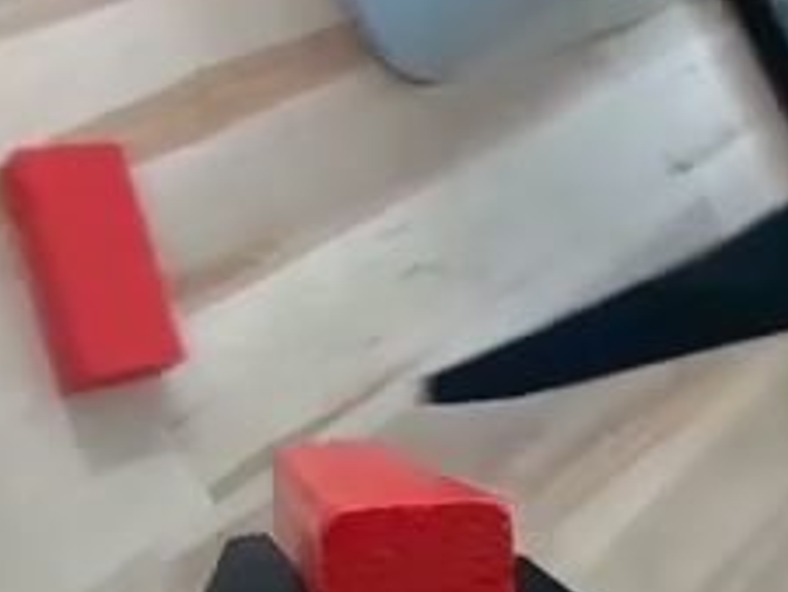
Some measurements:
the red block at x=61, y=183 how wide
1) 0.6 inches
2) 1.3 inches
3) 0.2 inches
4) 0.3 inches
2
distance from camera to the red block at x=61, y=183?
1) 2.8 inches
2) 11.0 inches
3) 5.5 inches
2
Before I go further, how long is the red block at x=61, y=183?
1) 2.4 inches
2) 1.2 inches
1
